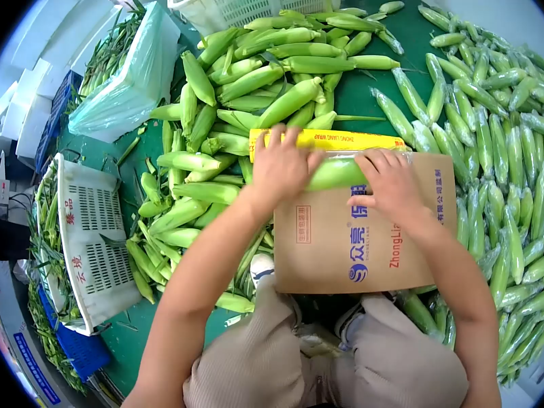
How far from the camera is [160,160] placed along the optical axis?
1.920 feet

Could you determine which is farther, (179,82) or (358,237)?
(179,82)

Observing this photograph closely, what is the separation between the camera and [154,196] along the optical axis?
604 mm

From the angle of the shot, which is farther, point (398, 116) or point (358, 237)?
point (398, 116)

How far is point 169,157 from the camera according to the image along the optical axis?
0.56 m

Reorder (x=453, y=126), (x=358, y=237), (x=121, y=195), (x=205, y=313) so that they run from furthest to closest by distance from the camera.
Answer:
(x=121, y=195), (x=453, y=126), (x=358, y=237), (x=205, y=313)

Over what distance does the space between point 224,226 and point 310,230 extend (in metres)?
0.19

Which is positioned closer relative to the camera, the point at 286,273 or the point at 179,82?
the point at 286,273

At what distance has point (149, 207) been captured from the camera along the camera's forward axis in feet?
2.21

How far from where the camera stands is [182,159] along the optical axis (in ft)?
1.78

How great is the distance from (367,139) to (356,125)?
0.484ft

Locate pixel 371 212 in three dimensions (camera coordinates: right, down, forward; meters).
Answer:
(0.201, 0.018, 0.390)

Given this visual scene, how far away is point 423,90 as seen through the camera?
55.3 centimetres

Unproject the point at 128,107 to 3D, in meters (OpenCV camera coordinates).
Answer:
(-0.571, -0.374, 0.613)

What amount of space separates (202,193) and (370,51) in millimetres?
810

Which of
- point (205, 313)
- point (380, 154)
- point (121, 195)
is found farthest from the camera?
point (121, 195)

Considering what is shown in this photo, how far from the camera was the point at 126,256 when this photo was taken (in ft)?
2.34

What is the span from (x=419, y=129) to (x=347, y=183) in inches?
15.16

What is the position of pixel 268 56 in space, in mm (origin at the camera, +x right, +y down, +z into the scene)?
(-16, -405, 470)

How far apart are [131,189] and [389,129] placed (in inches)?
41.21

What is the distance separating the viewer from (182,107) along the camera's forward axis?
534mm

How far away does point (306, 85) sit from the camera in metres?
0.50

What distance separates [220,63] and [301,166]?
1.724 feet
